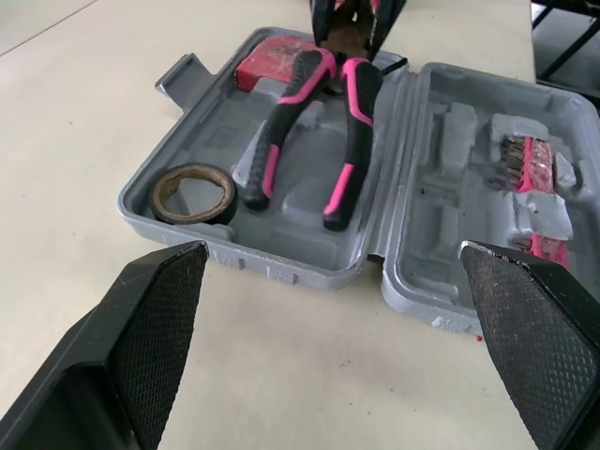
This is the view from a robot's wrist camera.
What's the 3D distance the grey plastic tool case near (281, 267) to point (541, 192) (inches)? 5.8 in or so.
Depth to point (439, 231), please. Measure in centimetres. I'd estimate 18.8 cm.
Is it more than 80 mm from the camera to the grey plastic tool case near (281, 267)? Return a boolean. True
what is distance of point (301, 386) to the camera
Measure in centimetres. That's 14.5 cm.
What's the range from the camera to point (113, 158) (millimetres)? About 212 mm from the camera.
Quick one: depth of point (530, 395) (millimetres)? Its depth is about 71 mm.
